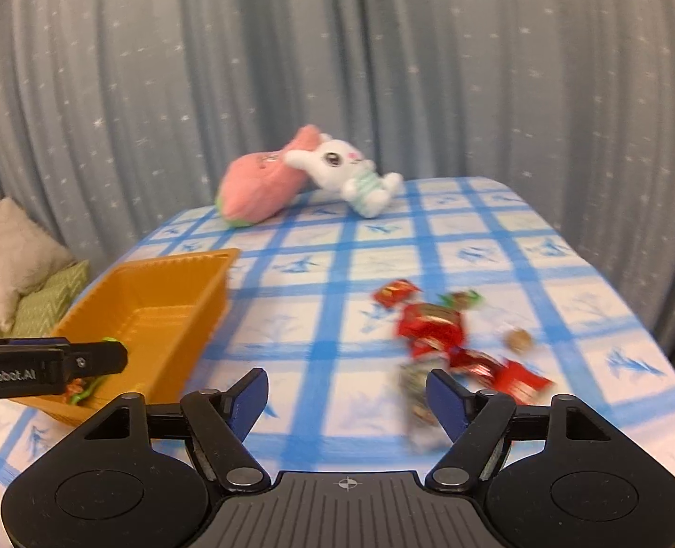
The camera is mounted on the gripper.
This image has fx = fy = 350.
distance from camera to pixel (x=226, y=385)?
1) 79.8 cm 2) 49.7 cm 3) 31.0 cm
3
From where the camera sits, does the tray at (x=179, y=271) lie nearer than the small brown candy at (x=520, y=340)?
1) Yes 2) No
2
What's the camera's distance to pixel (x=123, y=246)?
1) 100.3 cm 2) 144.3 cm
1
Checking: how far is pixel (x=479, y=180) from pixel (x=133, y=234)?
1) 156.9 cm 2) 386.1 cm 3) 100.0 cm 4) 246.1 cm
3
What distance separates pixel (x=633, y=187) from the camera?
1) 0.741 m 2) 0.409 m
1
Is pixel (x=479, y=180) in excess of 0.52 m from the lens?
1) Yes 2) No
1
